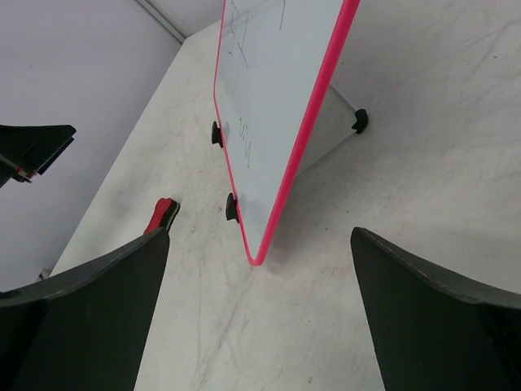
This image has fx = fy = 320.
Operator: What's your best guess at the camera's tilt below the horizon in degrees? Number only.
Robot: 39
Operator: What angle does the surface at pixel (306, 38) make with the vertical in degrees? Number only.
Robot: 54
